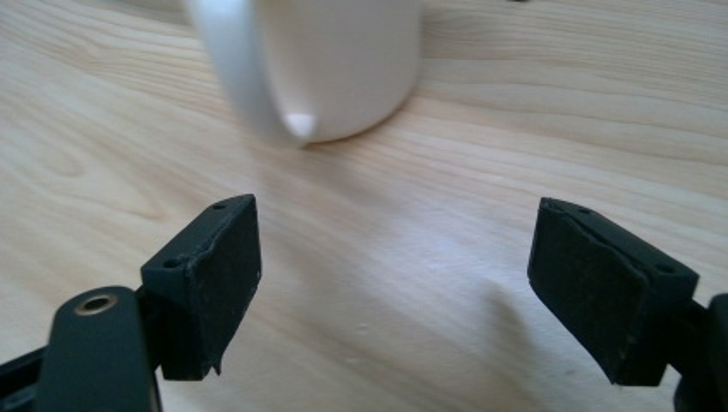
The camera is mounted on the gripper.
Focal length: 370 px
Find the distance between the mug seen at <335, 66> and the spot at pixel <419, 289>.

7.6 cm

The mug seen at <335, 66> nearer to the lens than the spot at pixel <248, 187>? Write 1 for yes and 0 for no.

1

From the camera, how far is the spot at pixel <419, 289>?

11.8 cm

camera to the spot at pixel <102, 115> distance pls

17.3 cm

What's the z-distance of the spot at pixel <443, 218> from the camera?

13.0 cm

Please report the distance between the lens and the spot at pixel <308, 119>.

13.0 cm

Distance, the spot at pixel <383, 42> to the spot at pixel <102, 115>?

13.8 cm

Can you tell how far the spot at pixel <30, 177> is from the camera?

15.7 cm

